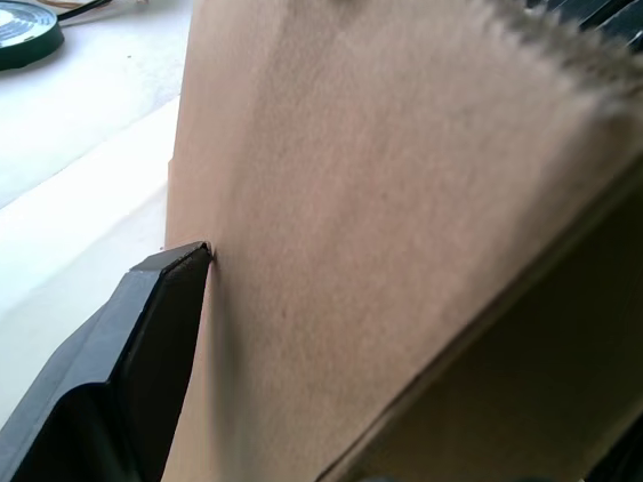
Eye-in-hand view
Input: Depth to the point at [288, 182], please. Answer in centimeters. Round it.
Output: approximately 7 cm
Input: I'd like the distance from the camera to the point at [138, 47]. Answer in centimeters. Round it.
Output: approximately 36 cm
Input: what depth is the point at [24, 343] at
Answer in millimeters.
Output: approximately 163 mm
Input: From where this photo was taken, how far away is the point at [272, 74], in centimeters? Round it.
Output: approximately 8 cm
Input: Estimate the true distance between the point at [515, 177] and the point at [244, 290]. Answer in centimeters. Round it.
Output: approximately 5 cm
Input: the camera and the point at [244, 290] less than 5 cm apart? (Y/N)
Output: N
